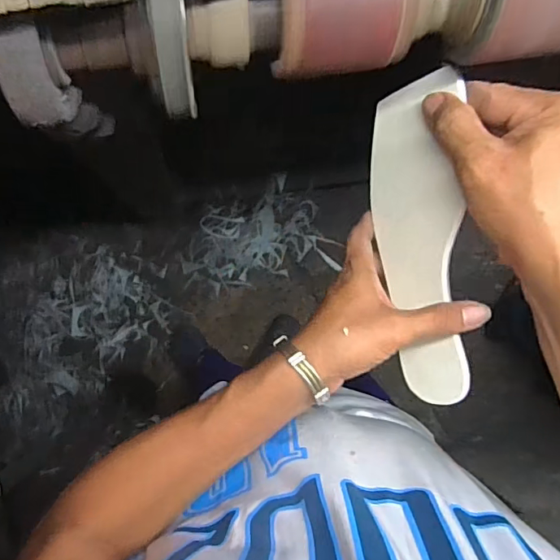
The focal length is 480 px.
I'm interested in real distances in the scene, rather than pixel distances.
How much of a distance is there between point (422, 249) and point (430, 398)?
12.8cm

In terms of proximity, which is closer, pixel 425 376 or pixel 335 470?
pixel 335 470

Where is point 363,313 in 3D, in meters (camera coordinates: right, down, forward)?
(0.058, 0.029, 0.366)

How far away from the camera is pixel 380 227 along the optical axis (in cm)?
44.1

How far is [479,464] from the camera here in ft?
4.848

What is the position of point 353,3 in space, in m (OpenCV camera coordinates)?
(0.035, -0.145, 0.293)

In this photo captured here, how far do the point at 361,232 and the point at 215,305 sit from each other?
110.0cm

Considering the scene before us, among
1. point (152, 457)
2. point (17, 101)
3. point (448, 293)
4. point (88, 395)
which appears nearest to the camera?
point (17, 101)

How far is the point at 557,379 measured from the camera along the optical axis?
1.177 ft

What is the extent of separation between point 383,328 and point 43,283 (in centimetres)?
123.1

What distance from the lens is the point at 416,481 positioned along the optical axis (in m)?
0.359

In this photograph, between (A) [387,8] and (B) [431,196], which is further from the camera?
(B) [431,196]

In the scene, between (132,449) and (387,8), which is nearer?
(387,8)

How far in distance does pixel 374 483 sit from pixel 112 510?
0.653ft

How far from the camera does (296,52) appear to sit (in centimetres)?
30.1

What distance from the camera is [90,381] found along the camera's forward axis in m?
1.364

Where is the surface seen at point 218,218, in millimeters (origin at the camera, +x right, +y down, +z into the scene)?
(-195, -167, 1431)

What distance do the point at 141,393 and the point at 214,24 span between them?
1.302 metres

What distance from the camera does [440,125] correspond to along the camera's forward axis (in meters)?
0.359

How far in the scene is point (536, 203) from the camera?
32.1cm

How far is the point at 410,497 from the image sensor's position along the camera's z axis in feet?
1.106

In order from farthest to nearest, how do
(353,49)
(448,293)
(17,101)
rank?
1. (448,293)
2. (353,49)
3. (17,101)

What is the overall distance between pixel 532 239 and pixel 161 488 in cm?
30.4
